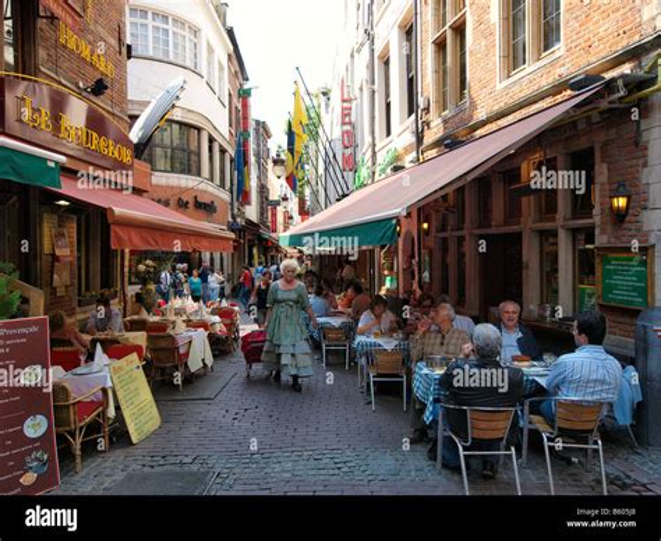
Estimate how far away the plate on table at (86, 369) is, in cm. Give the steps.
Edges: (68, 373), (103, 366)
True size ≈ 34.5 cm
Apparent size = √((103 − 68)² + (373 − 366)²) = 36 px
Focal length ≈ 570 px
Distance from the camera = focal length × true size ÷ apparent size = 570 × 34.5 ÷ 36 = 546.2 cm
